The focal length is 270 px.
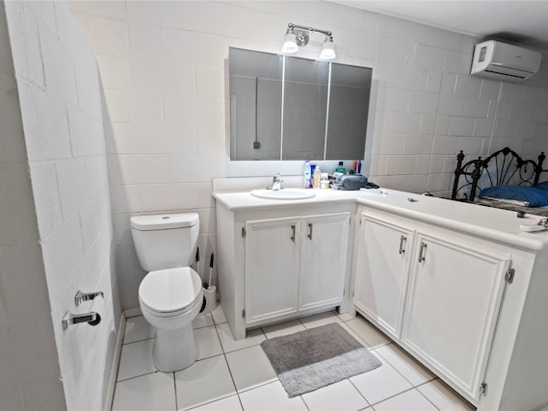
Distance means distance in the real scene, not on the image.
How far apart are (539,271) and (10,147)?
1.80 meters

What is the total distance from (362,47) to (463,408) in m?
2.51

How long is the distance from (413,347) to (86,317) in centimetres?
168

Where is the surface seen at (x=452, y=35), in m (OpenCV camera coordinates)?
(1.67, -1.60, 2.62)

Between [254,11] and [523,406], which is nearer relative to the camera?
[523,406]

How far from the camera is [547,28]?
2.49 metres

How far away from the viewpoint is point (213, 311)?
2117mm

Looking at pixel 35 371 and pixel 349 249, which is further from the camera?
pixel 349 249

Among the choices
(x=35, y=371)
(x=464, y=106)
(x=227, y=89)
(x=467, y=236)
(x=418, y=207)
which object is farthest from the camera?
(x=464, y=106)

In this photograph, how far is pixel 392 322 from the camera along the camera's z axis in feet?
5.76

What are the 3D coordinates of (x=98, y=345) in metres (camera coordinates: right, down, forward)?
(-0.78, 0.62, 1.19)

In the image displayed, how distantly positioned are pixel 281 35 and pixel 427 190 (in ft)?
6.86

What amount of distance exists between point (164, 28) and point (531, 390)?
2805mm

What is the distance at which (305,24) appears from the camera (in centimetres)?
207

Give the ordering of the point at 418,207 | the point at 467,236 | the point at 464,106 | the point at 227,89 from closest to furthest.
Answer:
1. the point at 467,236
2. the point at 418,207
3. the point at 227,89
4. the point at 464,106

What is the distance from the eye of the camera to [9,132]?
1.94 ft

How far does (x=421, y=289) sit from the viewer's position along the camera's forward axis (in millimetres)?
1556

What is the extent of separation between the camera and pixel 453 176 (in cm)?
301

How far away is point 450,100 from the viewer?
109 inches

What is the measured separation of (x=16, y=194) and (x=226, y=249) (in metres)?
1.30

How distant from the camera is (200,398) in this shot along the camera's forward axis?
1411mm

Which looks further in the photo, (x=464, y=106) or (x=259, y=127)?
(x=464, y=106)

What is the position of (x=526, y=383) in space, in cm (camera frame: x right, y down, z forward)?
(117, 83, 131)
